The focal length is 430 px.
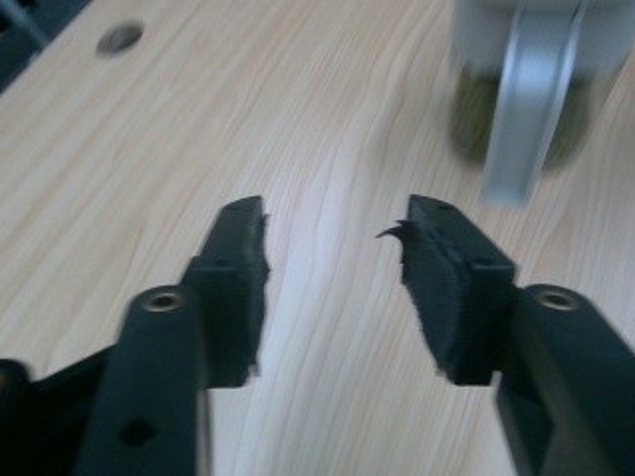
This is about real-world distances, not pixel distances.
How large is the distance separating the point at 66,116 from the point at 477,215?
34.4 centimetres

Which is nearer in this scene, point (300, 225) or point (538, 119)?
point (538, 119)

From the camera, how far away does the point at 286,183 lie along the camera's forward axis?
0.276 metres

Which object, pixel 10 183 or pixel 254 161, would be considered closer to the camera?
pixel 254 161

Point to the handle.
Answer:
(528, 98)

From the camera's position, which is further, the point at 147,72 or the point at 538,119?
the point at 147,72

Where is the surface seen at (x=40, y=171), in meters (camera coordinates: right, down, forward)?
(-0.222, -0.053, 0.337)

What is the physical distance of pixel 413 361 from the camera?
0.675ft

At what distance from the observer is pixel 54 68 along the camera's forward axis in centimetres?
40.8

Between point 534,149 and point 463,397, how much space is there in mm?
111

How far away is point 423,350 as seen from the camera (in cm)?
20.7

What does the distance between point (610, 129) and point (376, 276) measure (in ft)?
0.513

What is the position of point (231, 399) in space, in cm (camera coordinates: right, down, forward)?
(-4.4, 8.2, 21.6)

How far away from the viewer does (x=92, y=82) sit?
38.3cm

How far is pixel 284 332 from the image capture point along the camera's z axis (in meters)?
0.227

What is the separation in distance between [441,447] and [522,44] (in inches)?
6.42

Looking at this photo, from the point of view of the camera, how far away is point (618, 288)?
0.666ft

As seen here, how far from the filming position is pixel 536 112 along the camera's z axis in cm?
15.9
